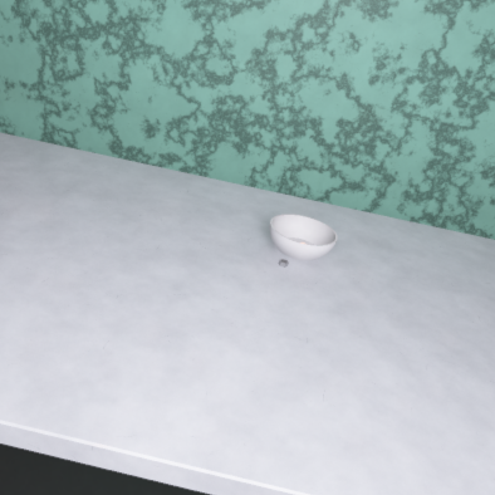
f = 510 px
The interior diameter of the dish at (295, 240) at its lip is 103 mm.
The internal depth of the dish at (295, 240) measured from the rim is 34 mm.
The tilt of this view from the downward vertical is 63°.
